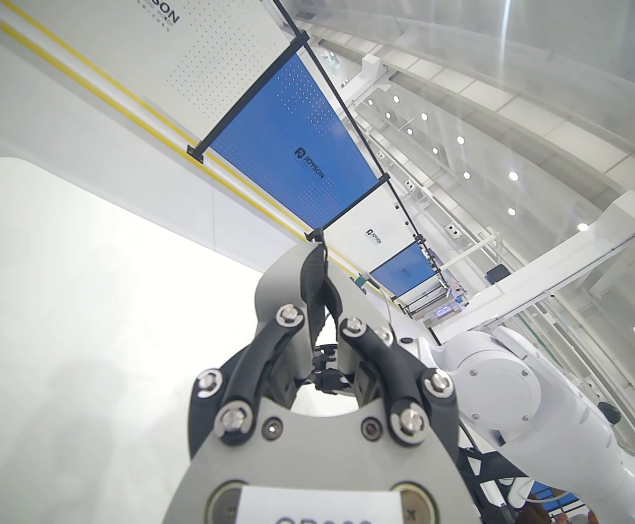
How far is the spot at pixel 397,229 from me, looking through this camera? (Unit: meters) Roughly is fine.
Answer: About 3.29m from the camera.
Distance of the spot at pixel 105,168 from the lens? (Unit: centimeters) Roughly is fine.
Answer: The spot at pixel 105,168 sits about 104cm away.
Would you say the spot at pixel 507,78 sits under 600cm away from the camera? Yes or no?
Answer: yes
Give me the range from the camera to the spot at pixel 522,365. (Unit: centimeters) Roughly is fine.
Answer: It's about 20cm away.
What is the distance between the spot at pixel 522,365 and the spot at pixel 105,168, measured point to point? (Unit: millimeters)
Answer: roughly 1547mm
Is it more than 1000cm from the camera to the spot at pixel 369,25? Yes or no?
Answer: no
